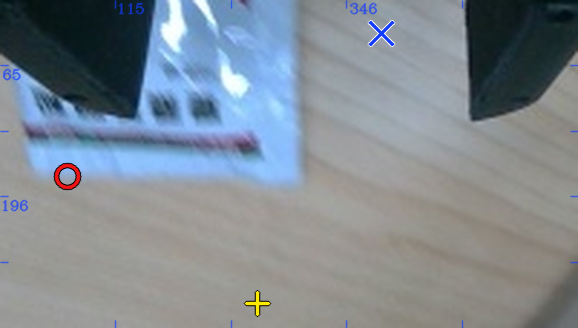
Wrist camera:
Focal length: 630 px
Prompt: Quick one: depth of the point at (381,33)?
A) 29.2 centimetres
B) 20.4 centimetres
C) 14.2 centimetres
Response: C

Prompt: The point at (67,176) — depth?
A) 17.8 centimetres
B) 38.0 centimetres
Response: A

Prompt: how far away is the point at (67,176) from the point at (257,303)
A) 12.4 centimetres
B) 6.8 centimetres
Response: B

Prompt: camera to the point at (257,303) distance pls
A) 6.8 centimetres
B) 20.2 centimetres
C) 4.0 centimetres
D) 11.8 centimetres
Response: B

